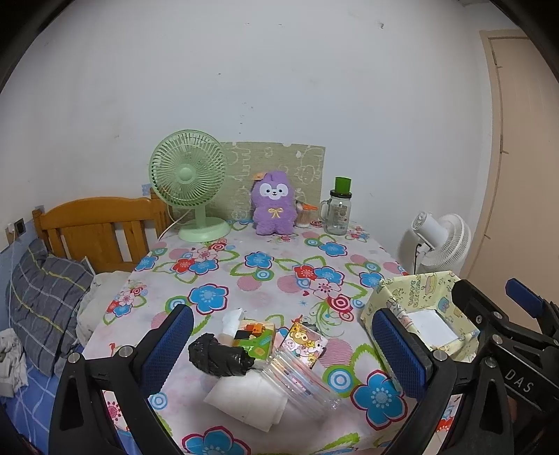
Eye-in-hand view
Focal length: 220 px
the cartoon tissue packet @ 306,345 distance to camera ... 9.8in
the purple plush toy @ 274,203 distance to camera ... 25.5in
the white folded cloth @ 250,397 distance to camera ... 8.2in
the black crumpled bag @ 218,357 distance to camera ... 8.8in
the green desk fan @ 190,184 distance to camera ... 19.1in
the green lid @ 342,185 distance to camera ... 24.9in
